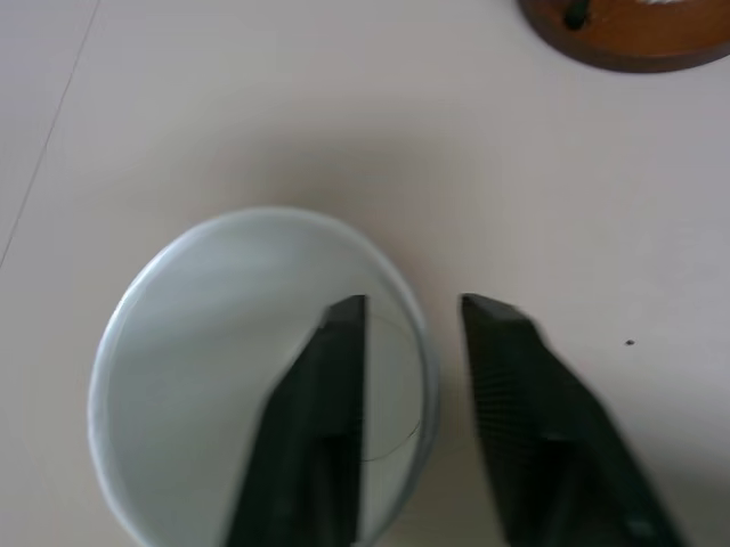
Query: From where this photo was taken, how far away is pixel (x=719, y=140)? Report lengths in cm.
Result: 15.8 centimetres
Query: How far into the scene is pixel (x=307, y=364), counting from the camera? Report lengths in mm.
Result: 73 millimetres
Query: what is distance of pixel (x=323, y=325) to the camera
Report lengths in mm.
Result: 84 millimetres
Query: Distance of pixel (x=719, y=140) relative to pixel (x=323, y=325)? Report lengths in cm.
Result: 16.3 centimetres
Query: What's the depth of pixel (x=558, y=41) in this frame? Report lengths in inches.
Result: 7.1 inches
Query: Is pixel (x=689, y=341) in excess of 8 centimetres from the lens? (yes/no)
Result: yes
